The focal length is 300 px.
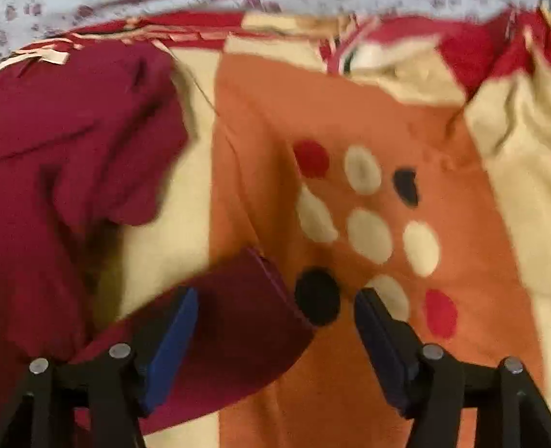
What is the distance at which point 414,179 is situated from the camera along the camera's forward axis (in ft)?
0.67

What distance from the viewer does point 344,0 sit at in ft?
0.94

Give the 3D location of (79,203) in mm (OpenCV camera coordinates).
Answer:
(-116, -11, 147)

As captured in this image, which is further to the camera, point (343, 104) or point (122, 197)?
point (343, 104)

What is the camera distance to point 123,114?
0.17m

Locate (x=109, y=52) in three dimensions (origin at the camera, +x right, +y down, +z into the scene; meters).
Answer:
(-0.172, -0.176, 0.234)

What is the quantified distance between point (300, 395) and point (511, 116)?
0.26 meters

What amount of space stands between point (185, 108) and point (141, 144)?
55 mm

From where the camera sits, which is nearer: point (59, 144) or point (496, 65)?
point (59, 144)

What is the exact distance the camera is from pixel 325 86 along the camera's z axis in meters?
0.24

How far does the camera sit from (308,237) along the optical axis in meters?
0.16

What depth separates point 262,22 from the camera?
0.28m

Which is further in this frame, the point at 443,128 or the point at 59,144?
the point at 443,128

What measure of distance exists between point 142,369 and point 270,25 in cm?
34.4

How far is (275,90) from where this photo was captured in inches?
8.87

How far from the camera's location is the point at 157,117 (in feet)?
0.60

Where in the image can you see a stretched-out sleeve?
(237,320)

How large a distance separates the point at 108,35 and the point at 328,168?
31.6 cm
